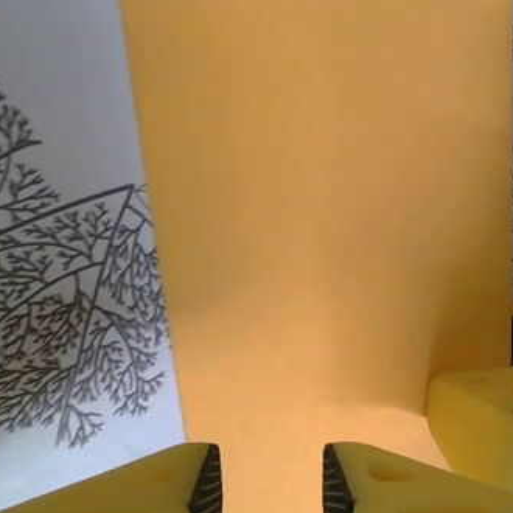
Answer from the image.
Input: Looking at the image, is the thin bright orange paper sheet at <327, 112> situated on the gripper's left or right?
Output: Looks like right.
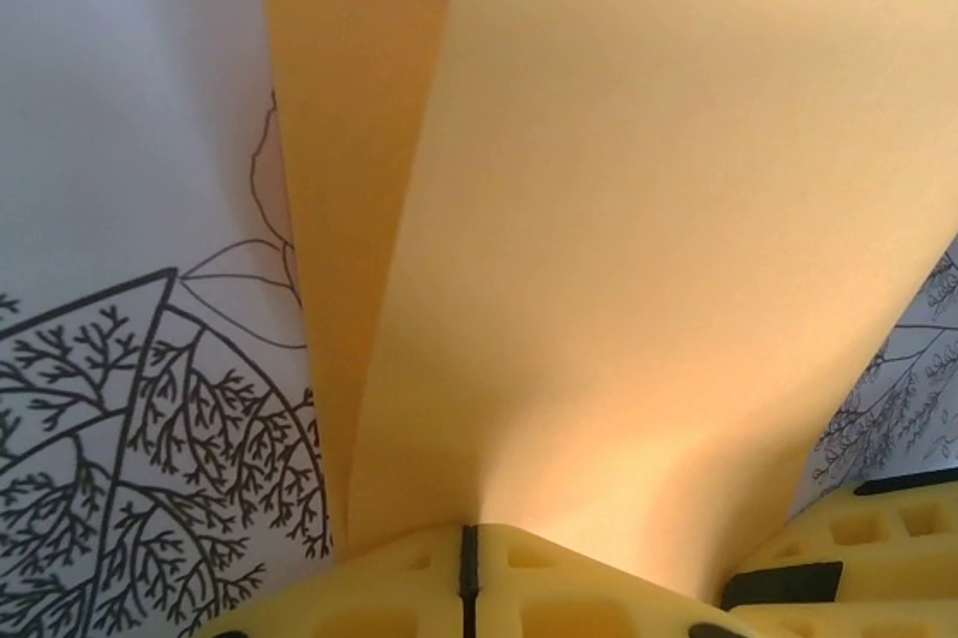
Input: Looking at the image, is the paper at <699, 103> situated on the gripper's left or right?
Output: Looks like right.
